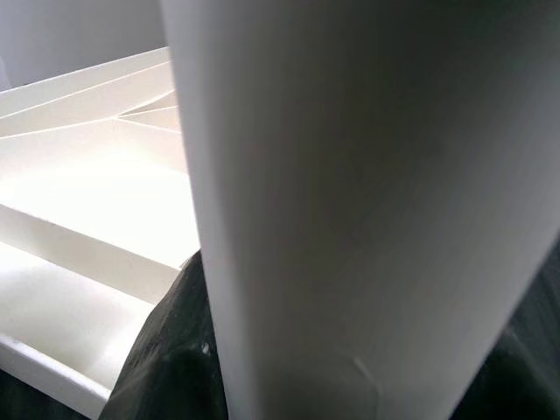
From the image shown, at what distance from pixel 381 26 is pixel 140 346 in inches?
2.43

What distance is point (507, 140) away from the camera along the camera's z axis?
4.9 centimetres

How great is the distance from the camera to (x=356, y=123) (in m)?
0.047

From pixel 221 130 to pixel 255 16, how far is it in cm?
1.7

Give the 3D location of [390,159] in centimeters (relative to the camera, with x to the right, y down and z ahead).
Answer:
(1.5, -0.6, 4.9)

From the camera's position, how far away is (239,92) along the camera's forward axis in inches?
1.96

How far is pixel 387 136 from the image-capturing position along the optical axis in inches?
1.87

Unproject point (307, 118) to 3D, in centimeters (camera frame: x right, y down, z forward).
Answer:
(0.4, -1.2, 4.8)

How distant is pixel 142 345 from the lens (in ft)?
0.200

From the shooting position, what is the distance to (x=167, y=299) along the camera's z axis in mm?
66

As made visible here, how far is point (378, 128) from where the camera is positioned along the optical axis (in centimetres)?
4.7

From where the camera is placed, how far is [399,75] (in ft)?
0.146

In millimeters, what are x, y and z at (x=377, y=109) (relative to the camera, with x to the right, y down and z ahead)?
(13, -12, 46)

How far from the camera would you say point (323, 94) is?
0.151 ft

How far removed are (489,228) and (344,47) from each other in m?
0.036

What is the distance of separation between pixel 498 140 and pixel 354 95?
22mm
